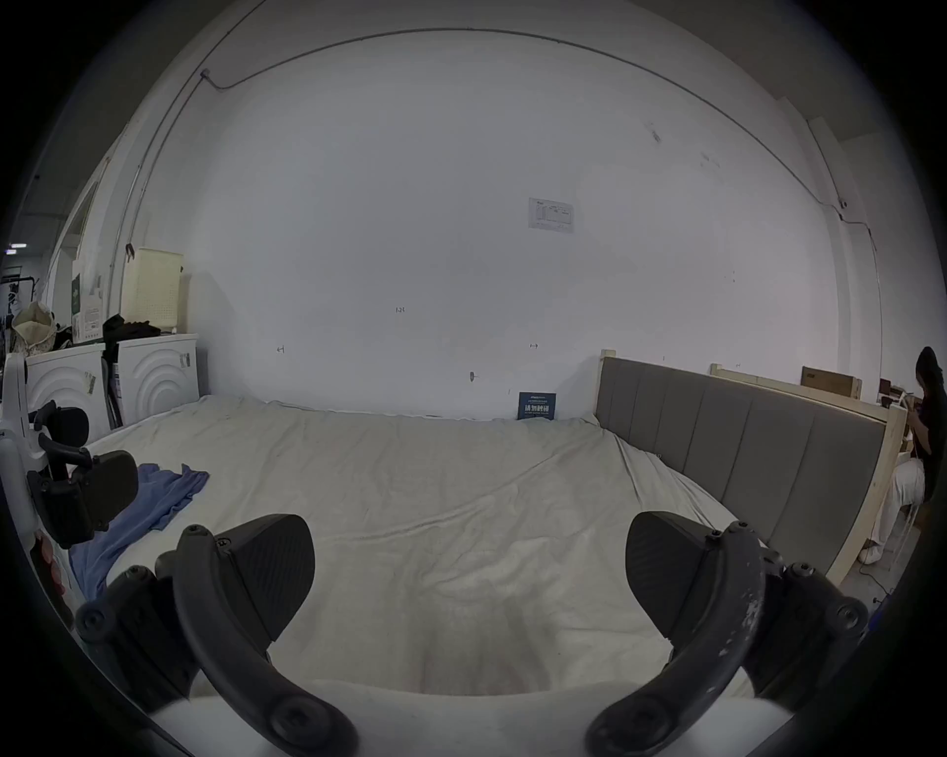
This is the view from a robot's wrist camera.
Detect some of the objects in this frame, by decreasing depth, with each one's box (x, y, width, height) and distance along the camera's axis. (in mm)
- dark blue book: [517, 392, 39, 28]; 1276 mm
- white paper sign: [529, 198, 45, 35]; 1143 mm

